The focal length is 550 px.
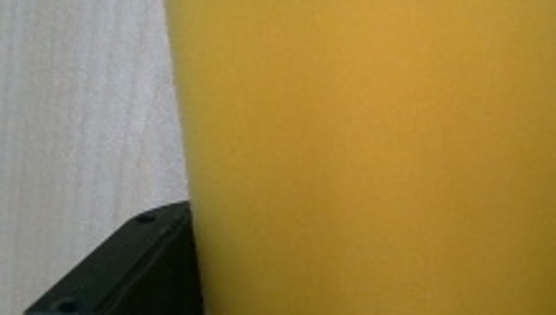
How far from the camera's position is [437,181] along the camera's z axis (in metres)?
0.075

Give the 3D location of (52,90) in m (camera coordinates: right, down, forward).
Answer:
(-0.051, -0.015, 0.138)

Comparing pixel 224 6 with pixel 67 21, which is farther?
pixel 67 21

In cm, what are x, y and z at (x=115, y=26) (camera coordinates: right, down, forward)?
(-3.7, -3.0, 13.8)

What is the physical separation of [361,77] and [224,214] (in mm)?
29

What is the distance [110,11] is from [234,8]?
63mm

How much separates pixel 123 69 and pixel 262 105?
6.4 centimetres

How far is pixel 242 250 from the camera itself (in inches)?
3.26

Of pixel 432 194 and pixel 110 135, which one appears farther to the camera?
pixel 110 135

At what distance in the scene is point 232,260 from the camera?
0.275 ft

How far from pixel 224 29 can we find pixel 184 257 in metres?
0.035

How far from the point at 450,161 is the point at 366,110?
0.014 meters

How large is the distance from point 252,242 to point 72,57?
0.262 feet

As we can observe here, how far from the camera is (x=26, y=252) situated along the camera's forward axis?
0.431 feet

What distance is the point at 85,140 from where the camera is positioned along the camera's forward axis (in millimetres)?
134

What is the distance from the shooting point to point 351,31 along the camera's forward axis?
0.263 feet

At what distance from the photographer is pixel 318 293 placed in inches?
3.05

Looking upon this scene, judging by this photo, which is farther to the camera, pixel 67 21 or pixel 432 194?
pixel 67 21

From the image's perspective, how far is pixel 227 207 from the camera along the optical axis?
8.4 cm

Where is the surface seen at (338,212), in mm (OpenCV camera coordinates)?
(9, 8, 77)

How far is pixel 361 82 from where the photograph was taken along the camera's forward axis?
7.8 cm
